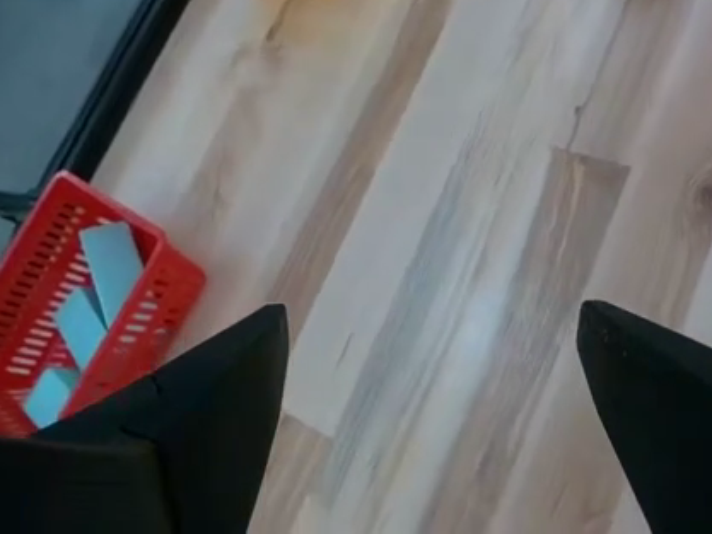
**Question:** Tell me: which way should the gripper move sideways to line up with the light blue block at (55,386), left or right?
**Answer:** left

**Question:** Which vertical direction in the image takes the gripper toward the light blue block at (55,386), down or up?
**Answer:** down

